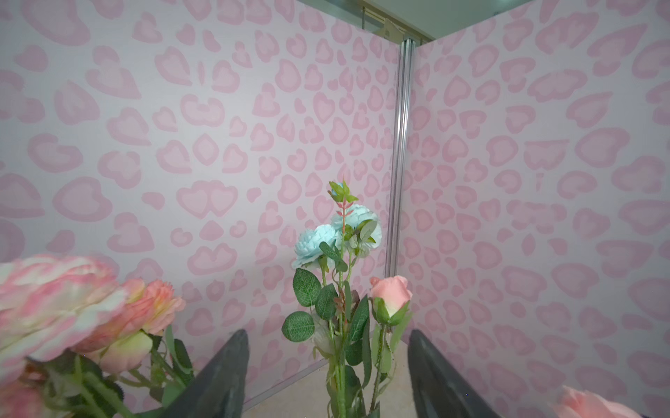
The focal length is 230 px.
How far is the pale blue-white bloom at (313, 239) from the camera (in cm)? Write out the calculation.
Real size ≈ 3.8 cm
Opposite edges: (306, 229), (322, 252)
Size in the image = √((322 - 306)² + (252 - 229)²) = 28 px
Depth = focal length · real size / size in the image = 230 · 3.8 / 28 = 31.2 cm
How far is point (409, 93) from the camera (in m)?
0.764
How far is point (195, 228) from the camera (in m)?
0.503
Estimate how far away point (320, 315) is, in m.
0.281
